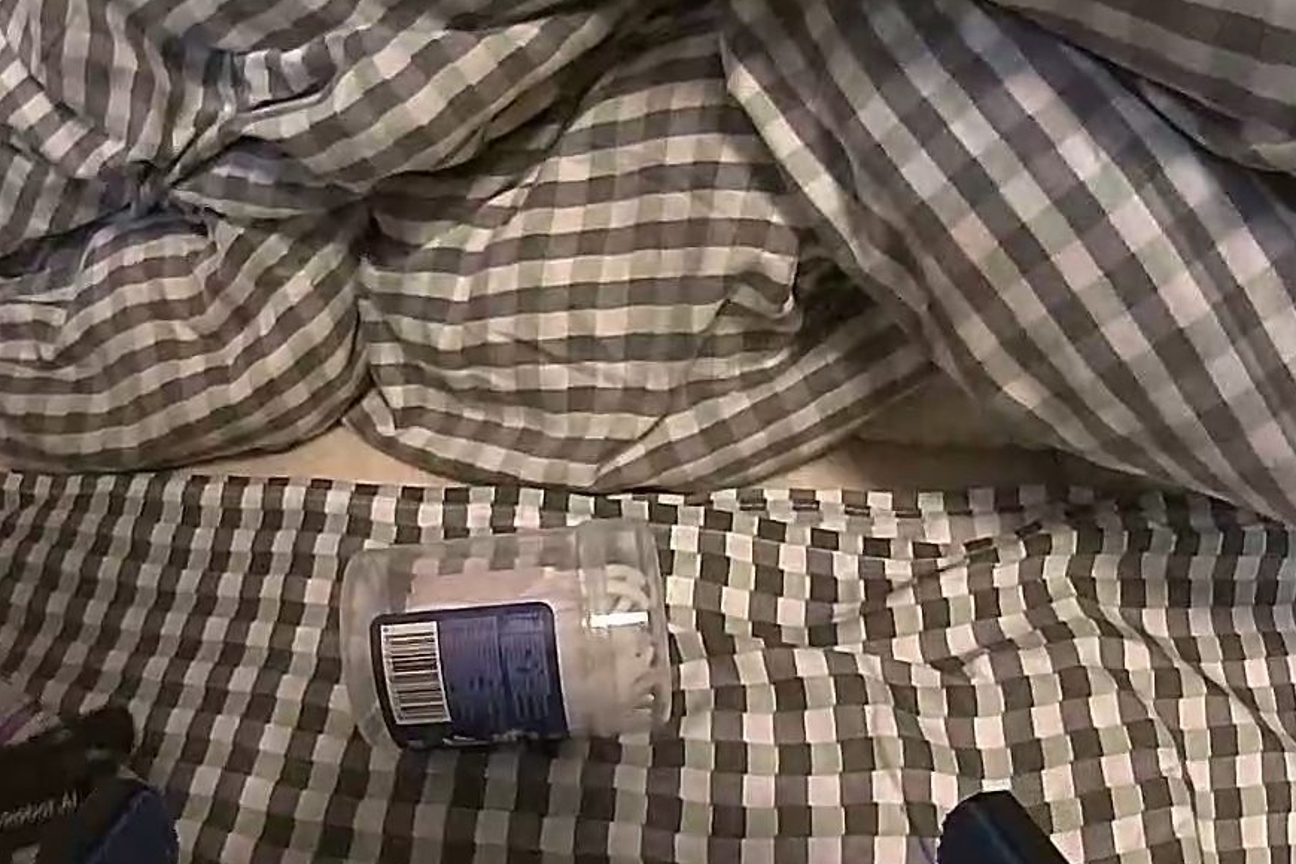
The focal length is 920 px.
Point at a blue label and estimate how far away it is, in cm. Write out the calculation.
Location: (467, 678)
Endpoints: (376, 685), (557, 667)
Size in the image = √((557 − 376)² + (685 − 667)²) = 182 px
True size ≈ 4.9 cm
Distance from the camera = focal length × true size ÷ size in the image = 920 × 4.9 ÷ 182 = 24.8 cm
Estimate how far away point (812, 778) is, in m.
0.254
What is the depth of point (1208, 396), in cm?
17.5
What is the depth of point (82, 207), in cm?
33.6
